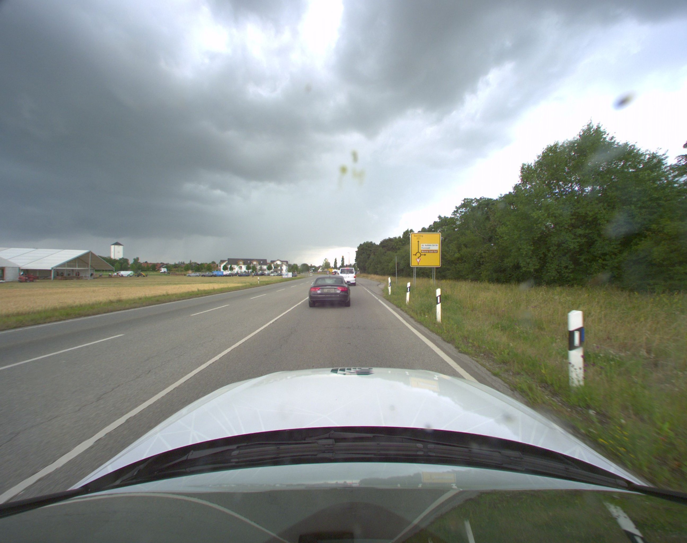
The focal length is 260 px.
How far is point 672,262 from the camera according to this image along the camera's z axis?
11.2 m

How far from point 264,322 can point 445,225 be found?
4920cm

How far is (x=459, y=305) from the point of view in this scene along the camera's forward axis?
10798 mm

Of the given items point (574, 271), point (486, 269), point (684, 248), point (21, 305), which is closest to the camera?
point (684, 248)

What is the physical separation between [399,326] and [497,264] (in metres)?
19.0

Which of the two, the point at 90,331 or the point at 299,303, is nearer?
the point at 90,331

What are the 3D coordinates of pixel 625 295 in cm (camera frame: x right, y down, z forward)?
(1136, 103, 1053)

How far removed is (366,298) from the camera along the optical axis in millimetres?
14358

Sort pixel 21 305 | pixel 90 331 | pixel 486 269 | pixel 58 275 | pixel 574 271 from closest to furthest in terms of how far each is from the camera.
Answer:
1. pixel 90 331
2. pixel 21 305
3. pixel 574 271
4. pixel 486 269
5. pixel 58 275

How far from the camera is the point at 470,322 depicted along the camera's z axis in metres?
7.68

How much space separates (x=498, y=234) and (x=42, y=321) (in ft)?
71.2

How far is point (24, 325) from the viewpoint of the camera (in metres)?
8.07

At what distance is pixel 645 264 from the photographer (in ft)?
42.1

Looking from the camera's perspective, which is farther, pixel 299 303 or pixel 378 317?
pixel 299 303

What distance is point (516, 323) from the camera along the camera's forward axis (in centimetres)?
749

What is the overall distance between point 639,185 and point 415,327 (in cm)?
1538

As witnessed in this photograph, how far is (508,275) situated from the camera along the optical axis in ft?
72.5

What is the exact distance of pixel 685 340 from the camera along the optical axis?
4.96 metres

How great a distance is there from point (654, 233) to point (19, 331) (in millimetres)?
24175

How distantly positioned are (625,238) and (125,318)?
87.2 feet

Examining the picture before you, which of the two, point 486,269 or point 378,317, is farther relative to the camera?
point 486,269

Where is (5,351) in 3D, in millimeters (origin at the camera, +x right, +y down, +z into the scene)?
(-7183, 1676, 5384)

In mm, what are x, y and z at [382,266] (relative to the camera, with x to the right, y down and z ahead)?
(8384, -847, 63998)
